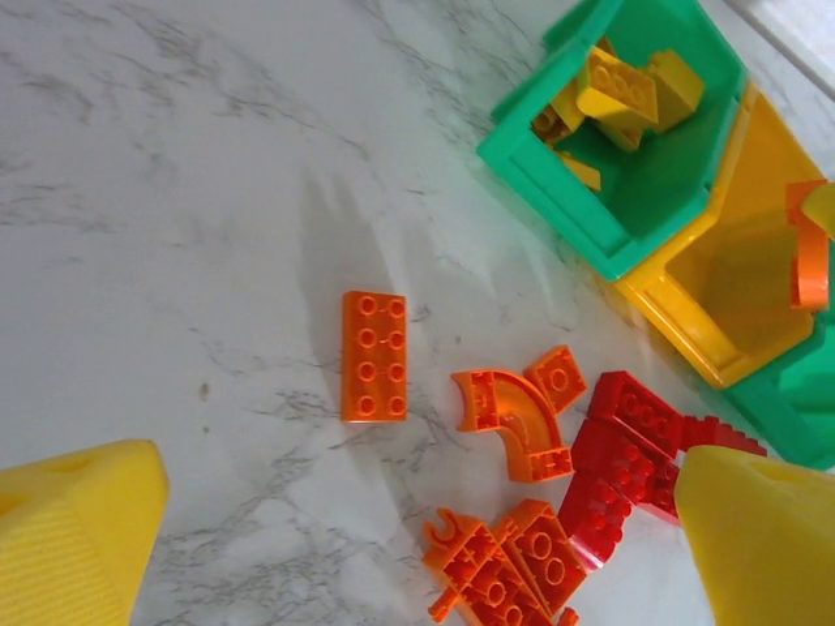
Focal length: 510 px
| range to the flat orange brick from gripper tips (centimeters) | 15.7 |
